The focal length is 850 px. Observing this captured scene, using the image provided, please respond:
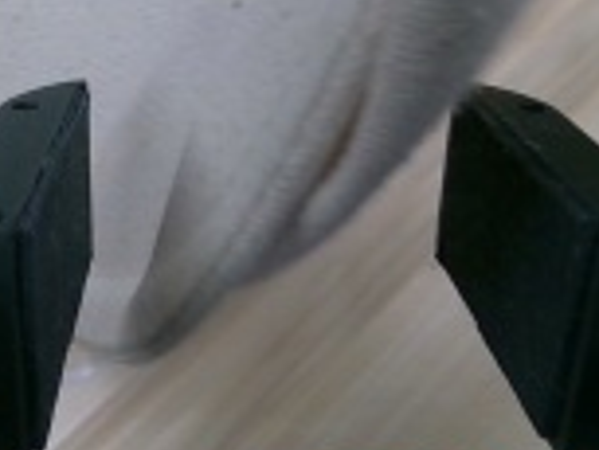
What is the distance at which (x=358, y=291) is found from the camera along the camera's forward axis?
0.229 metres

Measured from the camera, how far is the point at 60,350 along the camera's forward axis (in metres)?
0.091

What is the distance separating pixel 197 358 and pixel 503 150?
0.469 ft

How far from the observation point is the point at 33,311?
8.0 centimetres

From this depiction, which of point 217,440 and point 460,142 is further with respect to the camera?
point 217,440

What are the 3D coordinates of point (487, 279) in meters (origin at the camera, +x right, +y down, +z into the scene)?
(0.022, 0.006, 0.103)

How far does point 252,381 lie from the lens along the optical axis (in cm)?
22.0

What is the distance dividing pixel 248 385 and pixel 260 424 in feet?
0.034

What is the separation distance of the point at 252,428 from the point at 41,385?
136mm

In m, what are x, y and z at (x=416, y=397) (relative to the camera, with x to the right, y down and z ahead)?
(0.028, 0.042, 0.215)

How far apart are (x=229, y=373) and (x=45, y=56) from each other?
0.093 m

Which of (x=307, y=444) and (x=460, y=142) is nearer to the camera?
(x=460, y=142)

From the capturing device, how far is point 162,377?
22.2 cm

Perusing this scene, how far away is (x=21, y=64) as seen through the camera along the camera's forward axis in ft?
0.655

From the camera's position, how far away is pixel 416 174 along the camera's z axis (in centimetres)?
24.3

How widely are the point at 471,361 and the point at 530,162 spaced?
132 mm

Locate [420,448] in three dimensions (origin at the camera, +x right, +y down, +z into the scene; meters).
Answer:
(0.028, 0.052, 0.210)

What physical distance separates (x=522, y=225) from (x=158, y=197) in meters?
0.119

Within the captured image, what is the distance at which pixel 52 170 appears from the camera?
0.089 metres

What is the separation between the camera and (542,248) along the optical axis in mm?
89
